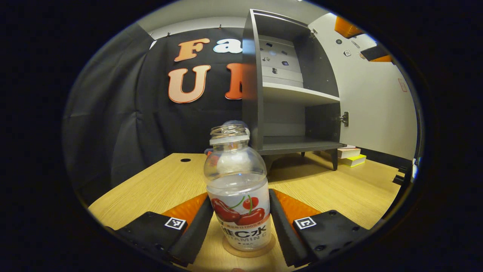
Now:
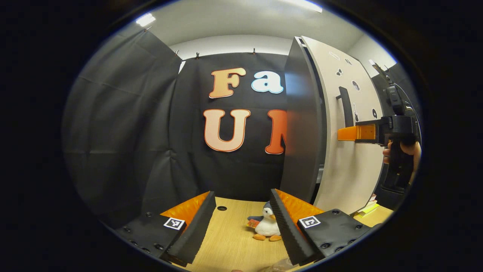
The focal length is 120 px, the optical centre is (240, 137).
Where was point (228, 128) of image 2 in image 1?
[190, 82]
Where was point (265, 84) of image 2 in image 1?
[226, 47]
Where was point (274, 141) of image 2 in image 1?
[233, 88]
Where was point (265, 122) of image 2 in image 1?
[224, 73]
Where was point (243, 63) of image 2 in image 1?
[209, 35]
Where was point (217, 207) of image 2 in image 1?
[180, 160]
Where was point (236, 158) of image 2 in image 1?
[198, 107]
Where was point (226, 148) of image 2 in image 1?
[188, 99]
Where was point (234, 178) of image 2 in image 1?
[197, 129]
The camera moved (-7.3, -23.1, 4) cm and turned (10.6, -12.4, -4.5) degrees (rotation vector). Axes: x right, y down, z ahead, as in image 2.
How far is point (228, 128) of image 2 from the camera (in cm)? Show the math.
In image 1: (190, 82)
Lens distortion: too large to triangulate
Depth by eye ≈ 77.1 cm
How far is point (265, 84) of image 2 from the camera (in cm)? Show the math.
In image 1: (226, 47)
Lens distortion: too large to triangulate
Depth by eye ≈ 79.5 cm
